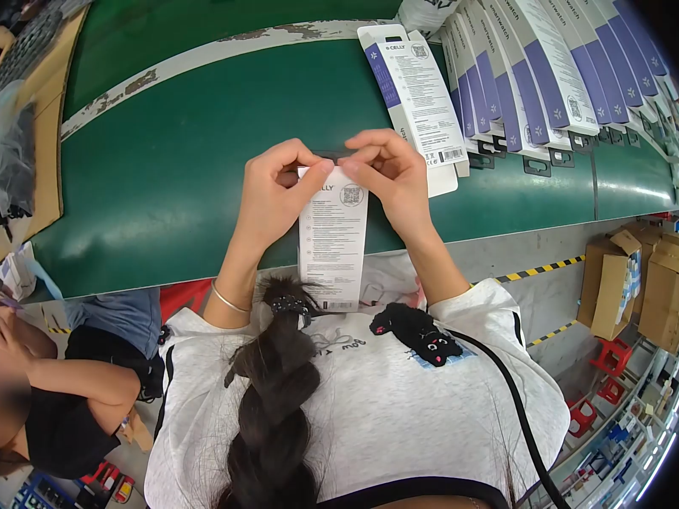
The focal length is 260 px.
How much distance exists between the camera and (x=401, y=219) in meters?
0.244

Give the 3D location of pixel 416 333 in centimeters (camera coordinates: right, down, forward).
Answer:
(7.0, 7.0, 21.9)

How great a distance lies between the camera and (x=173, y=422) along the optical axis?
0.143 m

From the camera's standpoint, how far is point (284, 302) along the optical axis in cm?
24.1

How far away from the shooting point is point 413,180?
235 millimetres

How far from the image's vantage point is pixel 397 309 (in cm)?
26.0

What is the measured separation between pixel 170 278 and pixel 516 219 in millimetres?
529

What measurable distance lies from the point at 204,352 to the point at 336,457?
19.0 centimetres

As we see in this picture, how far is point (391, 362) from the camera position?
7.66 inches

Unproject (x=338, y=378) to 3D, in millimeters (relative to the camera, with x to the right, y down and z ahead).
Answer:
(0, 94, 184)

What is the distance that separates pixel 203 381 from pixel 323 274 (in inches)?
6.99

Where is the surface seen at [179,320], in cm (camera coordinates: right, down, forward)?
(-21.4, 8.9, 29.4)

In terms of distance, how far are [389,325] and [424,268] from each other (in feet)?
0.349

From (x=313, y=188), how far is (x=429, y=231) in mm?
127

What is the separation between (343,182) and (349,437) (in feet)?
0.716

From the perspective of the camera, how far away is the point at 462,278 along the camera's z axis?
0.325m

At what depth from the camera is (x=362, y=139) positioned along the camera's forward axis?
224 mm

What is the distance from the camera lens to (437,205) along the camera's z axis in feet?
1.076
